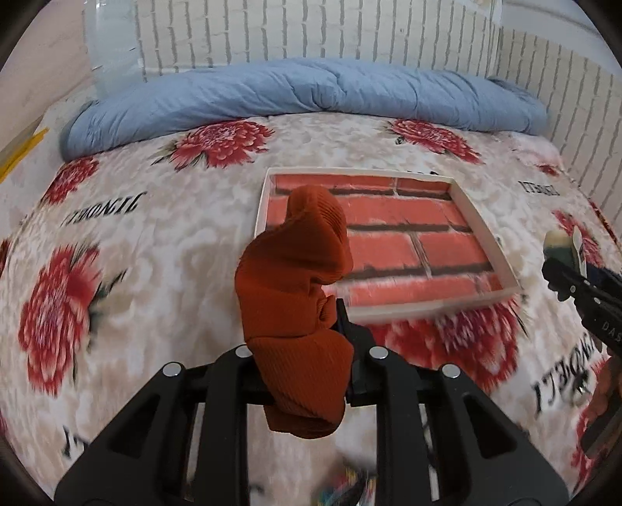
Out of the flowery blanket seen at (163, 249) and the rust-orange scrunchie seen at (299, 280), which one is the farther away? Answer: The flowery blanket.
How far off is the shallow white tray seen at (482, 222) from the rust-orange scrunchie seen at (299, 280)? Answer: 350 mm.
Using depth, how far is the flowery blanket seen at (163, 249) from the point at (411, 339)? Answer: 329 mm.
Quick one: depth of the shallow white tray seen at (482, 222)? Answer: 302 mm.
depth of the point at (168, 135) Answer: 562 mm.
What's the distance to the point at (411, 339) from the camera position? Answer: 222 mm.
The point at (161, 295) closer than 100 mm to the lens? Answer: Nope.
